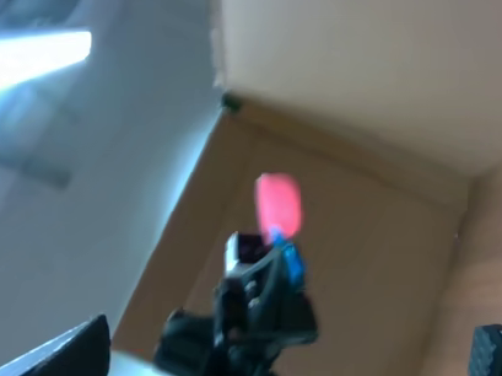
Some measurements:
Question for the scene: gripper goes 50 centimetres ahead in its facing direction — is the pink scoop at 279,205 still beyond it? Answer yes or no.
no
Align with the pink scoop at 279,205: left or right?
left
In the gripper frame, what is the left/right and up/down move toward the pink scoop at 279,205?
left by 1.9 centimetres and down by 10.1 centimetres
